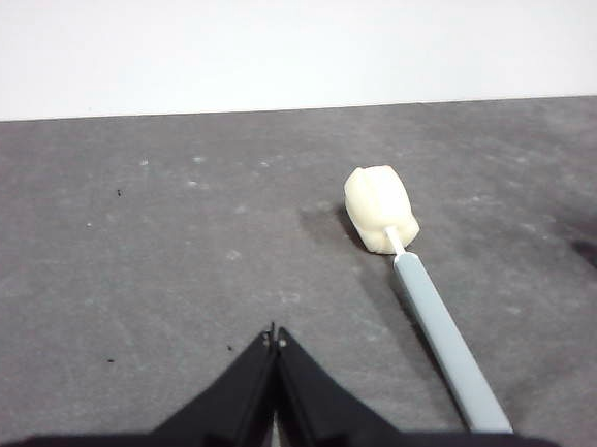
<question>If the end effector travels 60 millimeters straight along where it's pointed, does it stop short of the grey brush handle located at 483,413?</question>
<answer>yes</answer>
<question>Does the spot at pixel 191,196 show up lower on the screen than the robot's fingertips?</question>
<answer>No.</answer>
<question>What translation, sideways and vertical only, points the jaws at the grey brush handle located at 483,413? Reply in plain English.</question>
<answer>You'd go 110 millimeters right and 96 millimeters down.</answer>
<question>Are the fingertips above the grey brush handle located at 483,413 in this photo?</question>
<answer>Yes.</answer>
